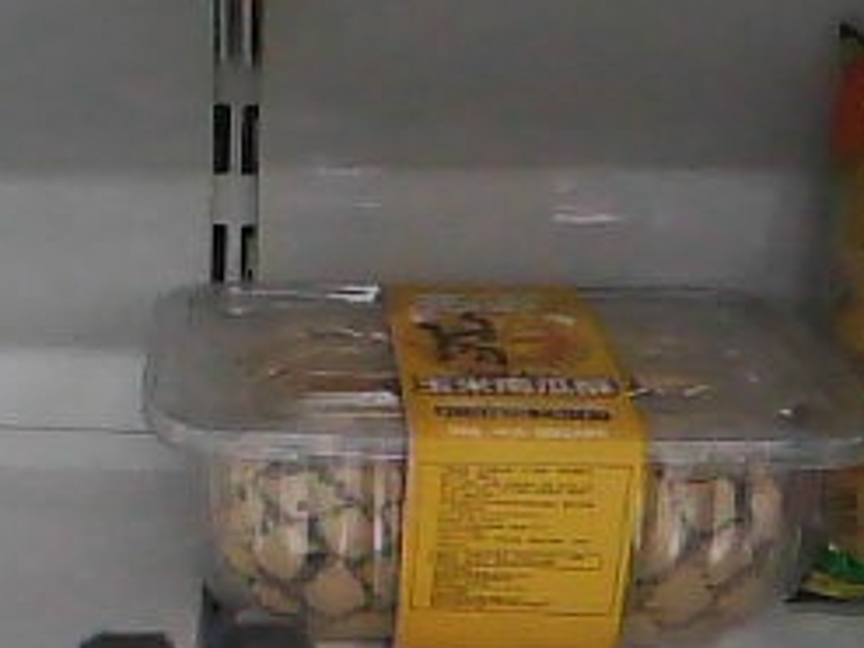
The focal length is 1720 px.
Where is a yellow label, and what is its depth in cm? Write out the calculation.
Location: (501, 460)
Edge pixels: (407, 472), (648, 472)
Size in pixels = 648 − 407 = 241 px
True size ≈ 7.3 cm
Depth = focal length × true size / size in pixels = 1720 × 7.3 / 241 = 52.1 cm
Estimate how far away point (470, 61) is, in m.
0.66
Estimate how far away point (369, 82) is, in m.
0.66
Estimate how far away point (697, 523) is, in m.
0.55
